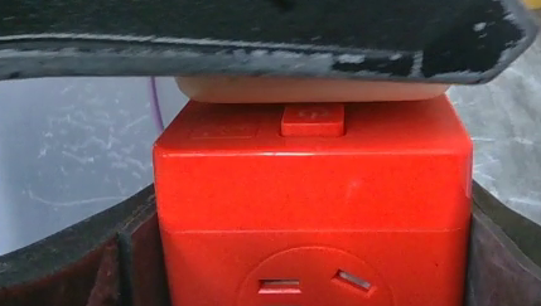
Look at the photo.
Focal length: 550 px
the red cube located at (x=309, y=181) depth from viewpoint: 10 centimetres.
viewer distance to the surface at (x=29, y=159): 63 centimetres.
the surface at (x=502, y=144) depth: 32 centimetres.
the surface at (x=535, y=229) depth: 9 centimetres.
the surface at (x=317, y=106) z-depth: 11 centimetres.
line length the surface at (x=134, y=119) to the red cube located at (x=309, y=181): 44 centimetres.
nearer to lens (the surface at (x=511, y=15) / the surface at (x=134, y=119)): The surface at (x=511, y=15).
